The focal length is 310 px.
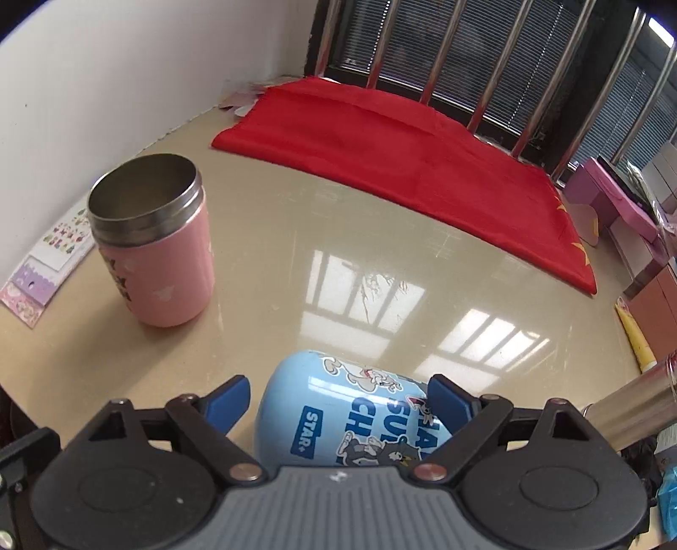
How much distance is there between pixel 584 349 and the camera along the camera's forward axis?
31.1 cm

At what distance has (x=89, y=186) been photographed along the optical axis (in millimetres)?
287

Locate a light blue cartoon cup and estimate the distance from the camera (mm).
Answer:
[339, 406], 136 mm

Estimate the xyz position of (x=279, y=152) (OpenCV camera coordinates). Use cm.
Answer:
(-8.4, -20.9, 38.9)

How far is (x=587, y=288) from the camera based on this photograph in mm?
378

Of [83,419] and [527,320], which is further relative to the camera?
[527,320]

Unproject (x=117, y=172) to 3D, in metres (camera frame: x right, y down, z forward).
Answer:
(-0.148, -0.088, 0.156)

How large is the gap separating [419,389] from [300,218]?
236mm

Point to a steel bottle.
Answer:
(631, 411)

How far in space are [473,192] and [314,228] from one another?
0.275 meters

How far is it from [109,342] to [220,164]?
270 millimetres

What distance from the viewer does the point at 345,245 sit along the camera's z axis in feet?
1.039

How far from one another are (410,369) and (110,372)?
239 millimetres

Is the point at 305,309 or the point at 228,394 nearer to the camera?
the point at 228,394

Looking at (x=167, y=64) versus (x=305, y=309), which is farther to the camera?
(x=167, y=64)

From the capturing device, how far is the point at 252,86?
506mm

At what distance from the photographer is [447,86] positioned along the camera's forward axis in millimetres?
588

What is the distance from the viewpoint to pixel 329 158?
40.2 centimetres

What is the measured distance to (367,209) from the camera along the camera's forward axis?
361 mm
